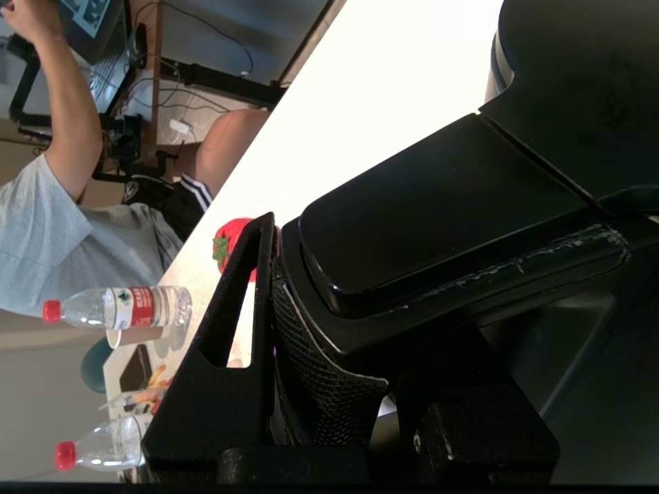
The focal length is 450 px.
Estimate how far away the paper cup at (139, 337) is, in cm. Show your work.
Actual size ≈ 8.8 cm
Edge pixels: (107, 339), (161, 336)
Size in the image = √((161 - 107)² + (339 - 336)²) = 54 px
Distance = focal length · actual size / size in the image = 450 · 8.8 / 54 = 73.3 cm
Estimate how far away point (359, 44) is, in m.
0.411
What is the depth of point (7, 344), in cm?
207.5
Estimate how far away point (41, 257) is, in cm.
92.3
